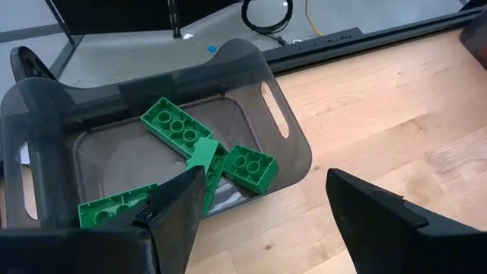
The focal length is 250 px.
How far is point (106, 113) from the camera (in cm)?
24.0
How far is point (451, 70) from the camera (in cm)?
36.9
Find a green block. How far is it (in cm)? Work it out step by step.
Pixel: (171, 125)
Edges: (165, 142), (185, 113)
Size in the image = √((185 - 165)² + (142 - 113)²) = 35 px
True size ≈ 3.4 cm
Distance = focal length × true size / size in the image = 250 × 3.4 / 35 = 24.3 cm
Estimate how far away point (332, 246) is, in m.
0.240
